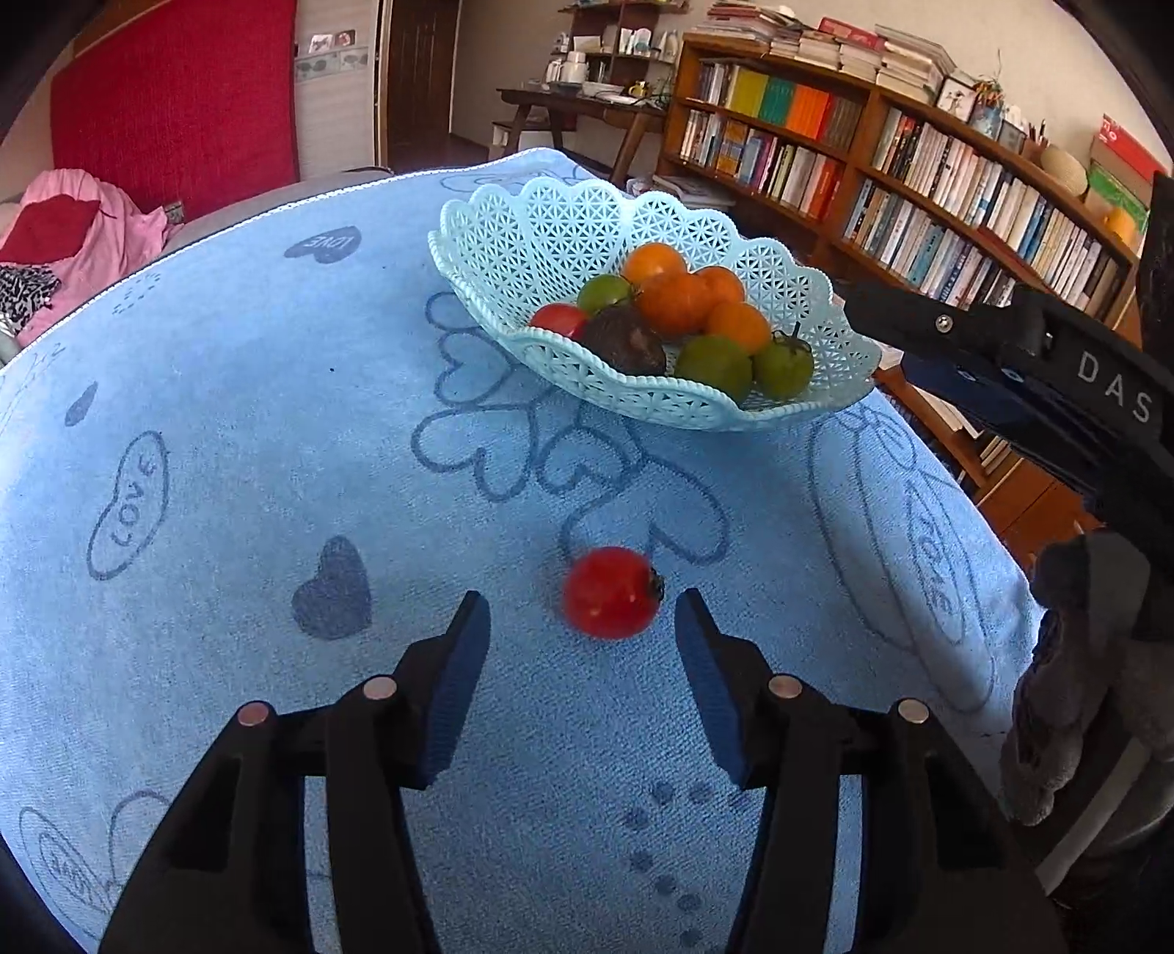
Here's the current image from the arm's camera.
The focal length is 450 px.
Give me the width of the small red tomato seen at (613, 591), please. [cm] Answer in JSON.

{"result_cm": 2.8}

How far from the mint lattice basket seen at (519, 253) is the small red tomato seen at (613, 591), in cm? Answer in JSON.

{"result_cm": 19.4}

